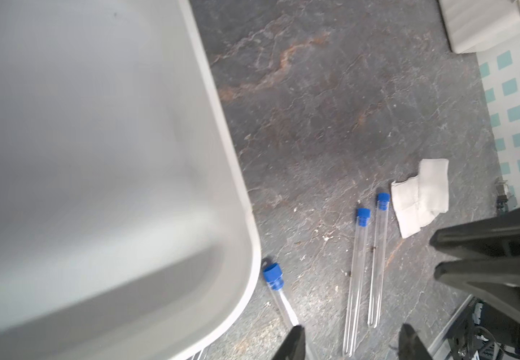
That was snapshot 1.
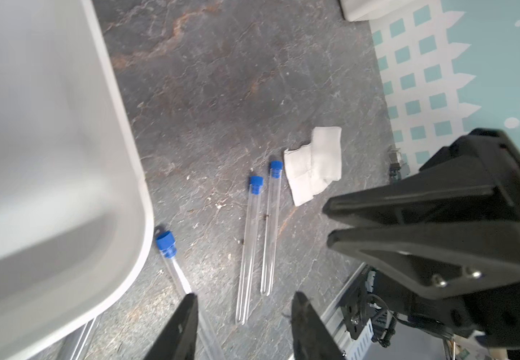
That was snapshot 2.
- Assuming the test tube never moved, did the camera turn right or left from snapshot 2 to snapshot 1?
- Left.
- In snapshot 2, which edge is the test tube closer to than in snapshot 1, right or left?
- Left.
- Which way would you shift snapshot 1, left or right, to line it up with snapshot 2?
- Left.
